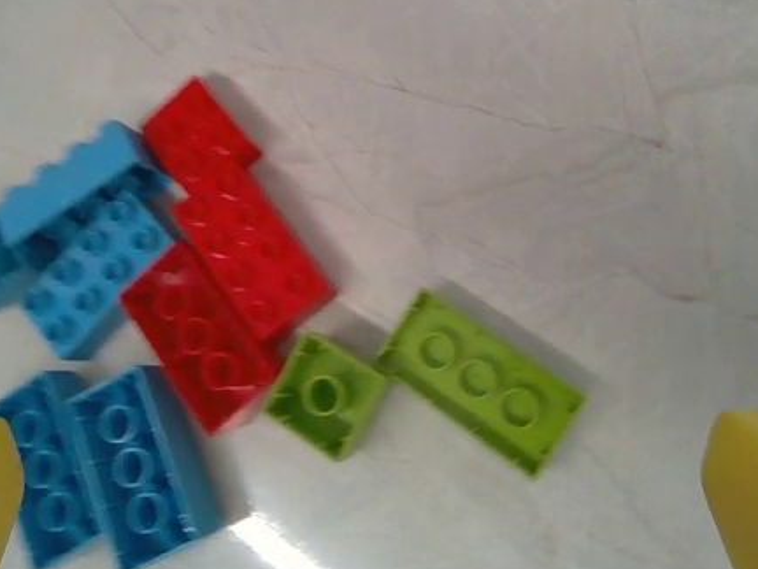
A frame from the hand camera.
Operator: After rotating the image 360 degrees, does the light blue rectangular plastic brick near (151,485) appear to the left of the lime green rectangle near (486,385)?
Robot: yes
Operator: In this photo, which way should my eyes move to go from the lime green rectangle to the light blue rectangular plastic brick near (151,485), left or right?
Robot: left
